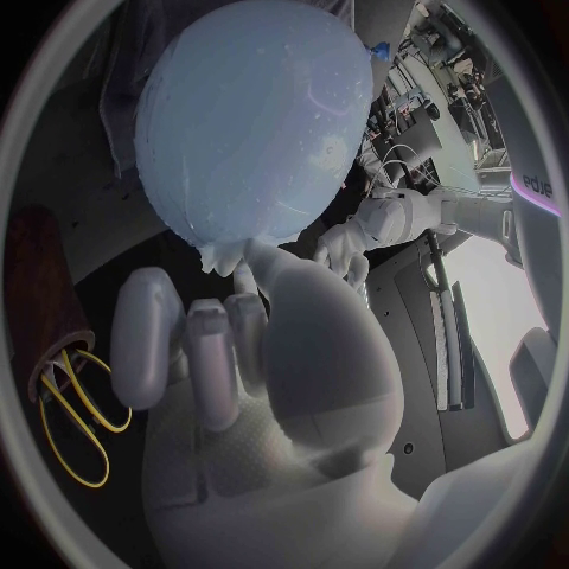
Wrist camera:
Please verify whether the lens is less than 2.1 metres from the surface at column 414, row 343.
Yes.
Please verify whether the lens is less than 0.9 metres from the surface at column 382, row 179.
No.
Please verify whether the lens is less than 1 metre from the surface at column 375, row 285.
No.
